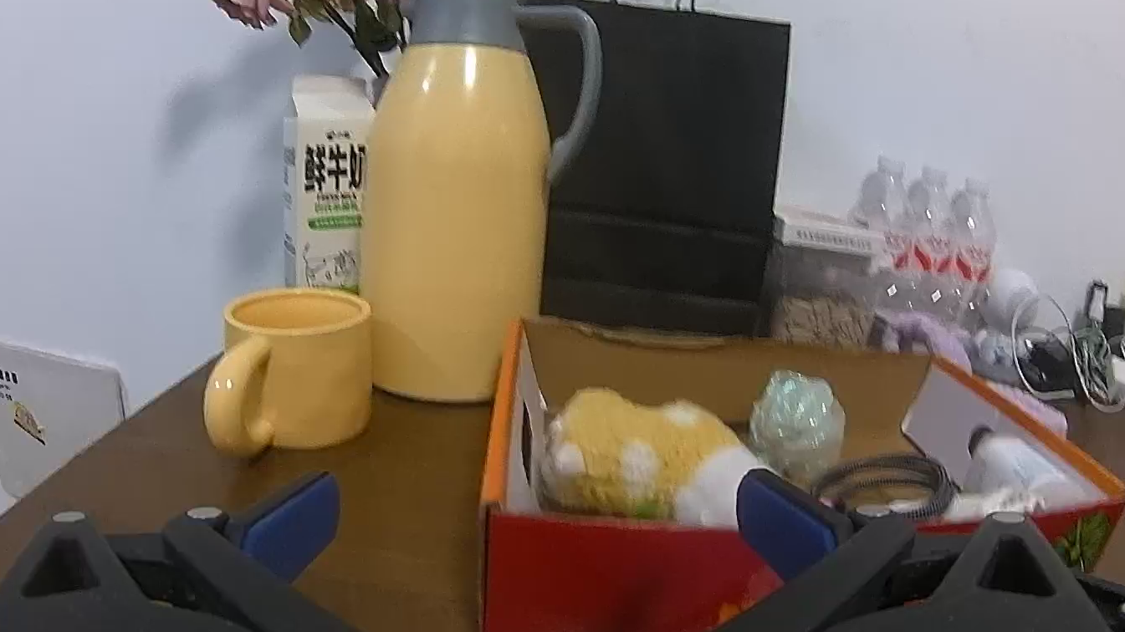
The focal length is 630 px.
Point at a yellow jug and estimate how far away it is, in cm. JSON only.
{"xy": [461, 164], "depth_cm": 39.9}
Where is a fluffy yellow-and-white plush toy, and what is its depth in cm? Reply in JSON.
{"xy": [619, 458], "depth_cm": 27.4}
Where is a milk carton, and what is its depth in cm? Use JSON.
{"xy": [326, 134], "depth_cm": 48.8}
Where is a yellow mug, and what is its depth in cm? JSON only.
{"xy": [289, 383], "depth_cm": 33.9}
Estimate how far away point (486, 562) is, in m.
0.203
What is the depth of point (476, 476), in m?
0.352
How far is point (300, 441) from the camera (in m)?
0.353
